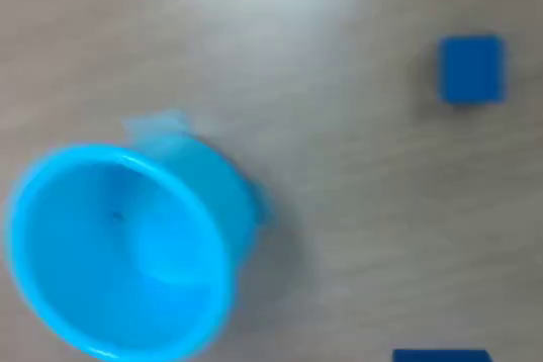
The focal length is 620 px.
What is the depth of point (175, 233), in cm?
33.4
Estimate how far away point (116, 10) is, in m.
0.308
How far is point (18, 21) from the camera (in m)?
0.319
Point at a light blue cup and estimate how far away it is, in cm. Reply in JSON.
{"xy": [120, 256], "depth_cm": 33.5}
